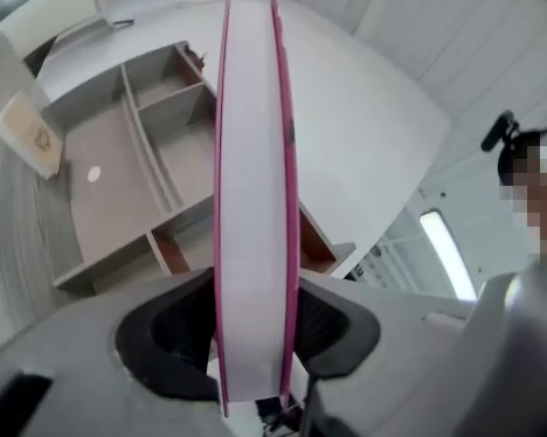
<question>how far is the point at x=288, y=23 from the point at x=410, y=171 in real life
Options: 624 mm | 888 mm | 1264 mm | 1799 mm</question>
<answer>1264 mm</answer>
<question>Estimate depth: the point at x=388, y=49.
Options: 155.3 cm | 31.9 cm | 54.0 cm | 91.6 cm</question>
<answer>91.6 cm</answer>
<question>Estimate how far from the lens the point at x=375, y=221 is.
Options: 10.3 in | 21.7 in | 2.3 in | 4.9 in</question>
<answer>21.7 in</answer>
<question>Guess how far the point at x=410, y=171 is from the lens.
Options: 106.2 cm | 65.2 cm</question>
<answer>65.2 cm</answer>
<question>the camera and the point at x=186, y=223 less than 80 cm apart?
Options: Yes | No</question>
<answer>Yes</answer>
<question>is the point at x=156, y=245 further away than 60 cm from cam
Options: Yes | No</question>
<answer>No</answer>
